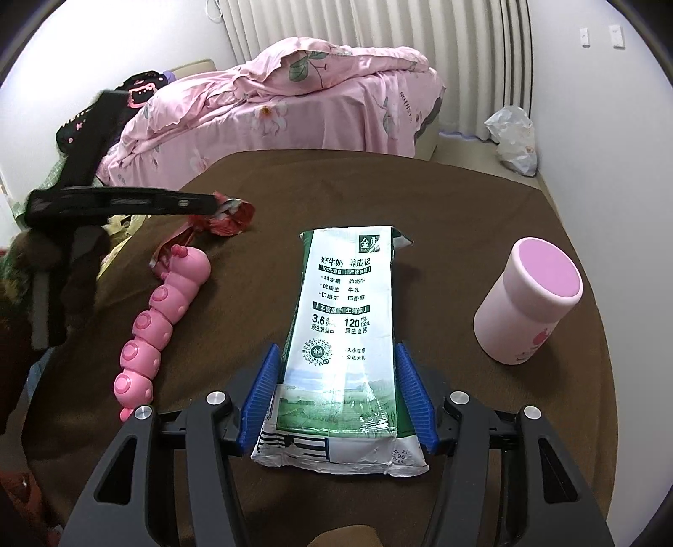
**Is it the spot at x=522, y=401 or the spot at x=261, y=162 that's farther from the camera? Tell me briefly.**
The spot at x=261, y=162 is further away.

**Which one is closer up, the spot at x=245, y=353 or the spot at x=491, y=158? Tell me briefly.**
The spot at x=245, y=353, by the look of it.

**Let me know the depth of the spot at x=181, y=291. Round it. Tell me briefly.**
I'd say 7 inches.

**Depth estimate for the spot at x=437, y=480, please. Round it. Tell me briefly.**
Approximately 4 inches.

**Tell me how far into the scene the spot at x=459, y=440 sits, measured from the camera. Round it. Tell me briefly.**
Around 2 inches.

